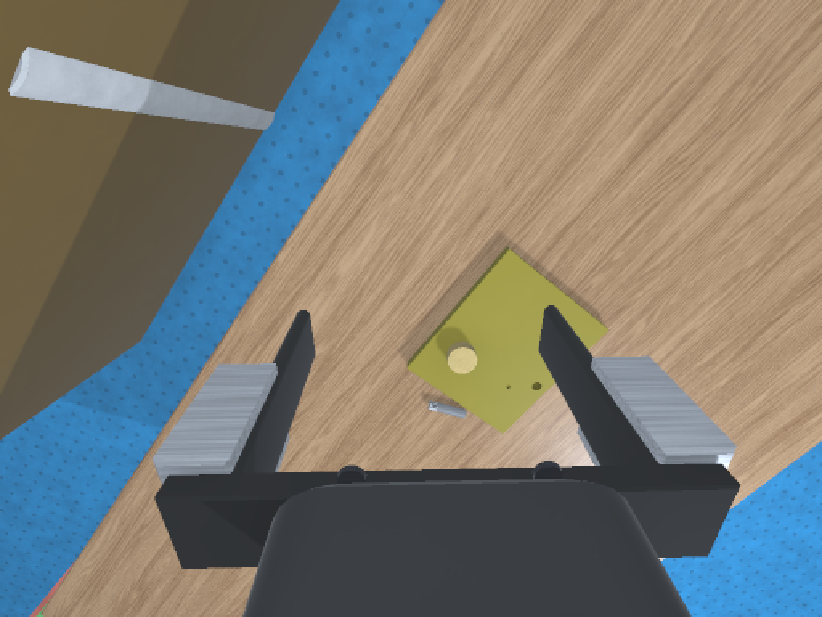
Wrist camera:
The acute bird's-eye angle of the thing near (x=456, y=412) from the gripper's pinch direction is 17°.
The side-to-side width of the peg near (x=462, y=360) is 31 mm.
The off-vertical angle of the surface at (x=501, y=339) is 90°.
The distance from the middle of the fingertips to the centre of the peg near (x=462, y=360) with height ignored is 157 mm.
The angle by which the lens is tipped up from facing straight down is 21°.
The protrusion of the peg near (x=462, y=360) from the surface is 14 mm.
